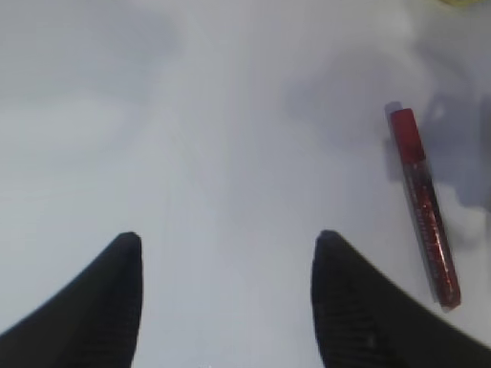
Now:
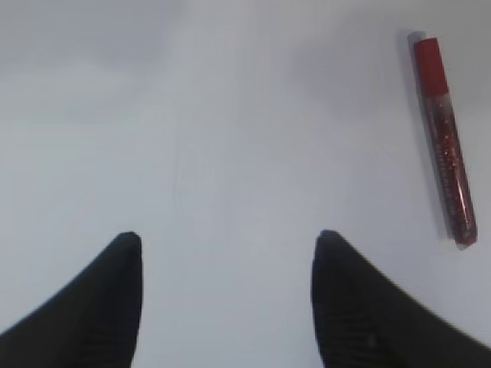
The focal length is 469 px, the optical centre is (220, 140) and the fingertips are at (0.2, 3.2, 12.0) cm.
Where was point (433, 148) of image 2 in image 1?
[414, 213]
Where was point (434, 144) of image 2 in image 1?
[414, 209]
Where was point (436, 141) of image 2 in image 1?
[416, 206]
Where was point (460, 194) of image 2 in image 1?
[442, 257]
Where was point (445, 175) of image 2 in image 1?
[427, 238]
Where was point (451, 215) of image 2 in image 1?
[434, 278]
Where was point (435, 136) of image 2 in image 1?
[415, 200]
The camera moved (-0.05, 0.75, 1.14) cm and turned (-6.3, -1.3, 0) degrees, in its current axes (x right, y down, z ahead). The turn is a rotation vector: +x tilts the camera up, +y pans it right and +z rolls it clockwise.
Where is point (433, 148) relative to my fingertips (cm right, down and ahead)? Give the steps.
Same point in image 1: (414, 213)
Lens distortion: small, but the shift is too small to rely on once the turn is undone
Depth ≈ 28.2 cm
Right of the camera = (x − centre x) × depth / focal length = (433 − 220) × 28.2 / 469 = 12.8 cm
Down from the camera = (y − centre y) × depth / focal length = (148 − 140) × 28.2 / 469 = 0.5 cm
From the fingertips = (right, down, depth) − fingertips = (12.8, 0.5, 28.2) − (0.2, 3.2, 12.0) = (12.6, -2.7, 16.2) cm
Would the fingertips close on that exact spot? no
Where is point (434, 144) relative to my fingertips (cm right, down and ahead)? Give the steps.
Same point in image 1: (414, 209)
Lens distortion: small, but the shift is too small to rely on once the turn is undone
Depth ≈ 28.0 cm
Right of the camera = (x − centre x) × depth / focal length = (434 − 220) × 28.0 / 469 = 12.8 cm
Down from the camera = (y − centre y) × depth / focal length = (144 − 140) × 28.0 / 469 = 0.2 cm
From the fingertips = (right, down, depth) − fingertips = (12.8, 0.2, 28.0) − (0.2, 3.2, 12.0) = (12.6, -3.0, 16.0) cm
Would the fingertips close on that exact spot? no
